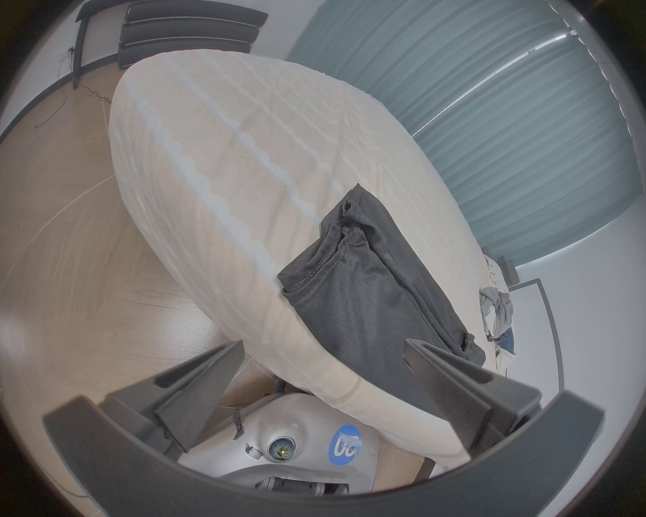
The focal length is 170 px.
How far is the surface at (253, 318) from where the picture was taken? Reply in plain English. Answer: I'd say 15.5 centimeters.
How far does the surface at (438, 134) lie from the point of view of this shot? Reply in plain English. Answer: About 108.6 centimeters.
Find the distance between the surface at (460, 289) and the camera. Reply in plain English. Answer: Roughly 43.0 centimeters from the viewpoint.
